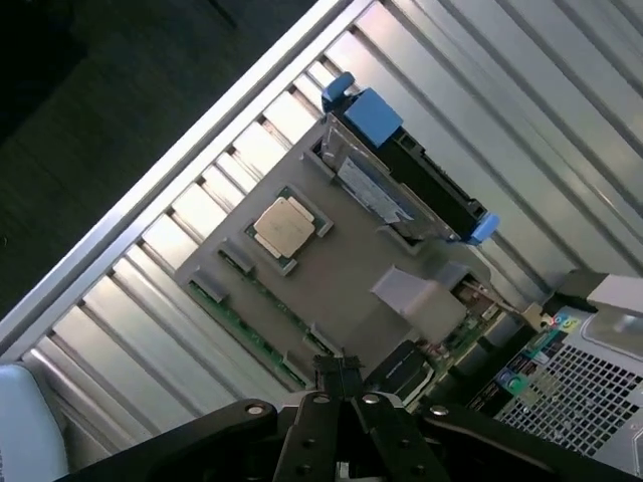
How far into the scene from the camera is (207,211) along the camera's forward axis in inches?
14.41

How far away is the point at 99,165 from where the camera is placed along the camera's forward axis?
1.195 metres

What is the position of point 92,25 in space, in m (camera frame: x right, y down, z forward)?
(-0.693, -0.670, 1.189)

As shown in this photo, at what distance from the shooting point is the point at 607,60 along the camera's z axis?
0.375 m

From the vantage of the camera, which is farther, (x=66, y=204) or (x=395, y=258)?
(x=66, y=204)

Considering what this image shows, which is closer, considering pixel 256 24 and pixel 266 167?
pixel 266 167

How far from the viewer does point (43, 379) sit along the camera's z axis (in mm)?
355

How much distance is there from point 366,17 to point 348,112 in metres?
0.216

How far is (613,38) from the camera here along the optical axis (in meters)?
0.374

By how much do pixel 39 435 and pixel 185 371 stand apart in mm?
126

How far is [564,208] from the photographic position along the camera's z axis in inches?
14.89

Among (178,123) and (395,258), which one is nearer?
(395,258)

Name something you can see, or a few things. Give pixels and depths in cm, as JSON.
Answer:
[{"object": "ram stick", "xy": [241, 326], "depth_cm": 34.6}]

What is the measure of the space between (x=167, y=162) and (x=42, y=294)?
16.9cm

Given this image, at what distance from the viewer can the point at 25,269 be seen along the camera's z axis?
3.904 ft

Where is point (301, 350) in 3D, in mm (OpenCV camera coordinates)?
(-17, 97, 364)

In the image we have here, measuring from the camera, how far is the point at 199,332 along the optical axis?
1.213ft

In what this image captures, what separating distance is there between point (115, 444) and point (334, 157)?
1.098 feet
